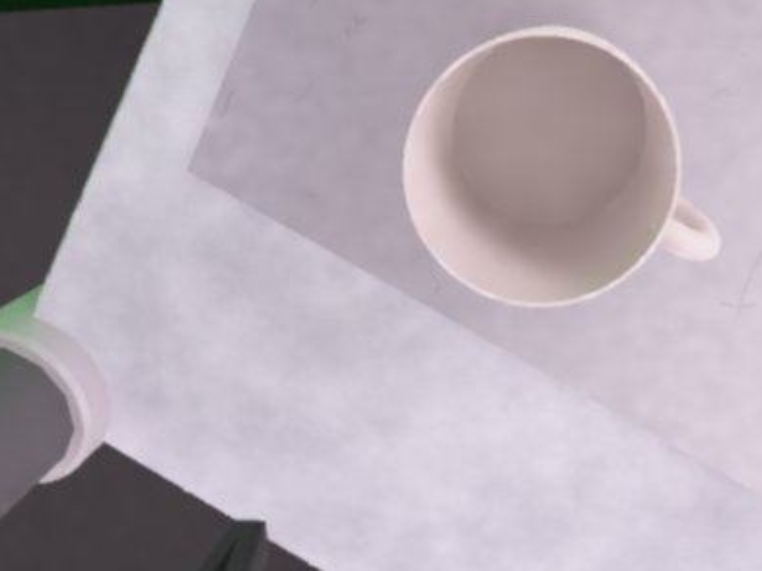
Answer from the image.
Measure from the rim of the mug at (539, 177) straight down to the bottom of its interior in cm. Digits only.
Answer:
8.7
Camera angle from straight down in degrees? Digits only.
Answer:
23
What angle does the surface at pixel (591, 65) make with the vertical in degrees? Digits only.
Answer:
90
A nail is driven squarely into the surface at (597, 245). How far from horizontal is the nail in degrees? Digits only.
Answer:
2
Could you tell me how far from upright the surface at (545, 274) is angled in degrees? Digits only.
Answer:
2
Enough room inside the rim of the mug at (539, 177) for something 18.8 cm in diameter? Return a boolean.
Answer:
false
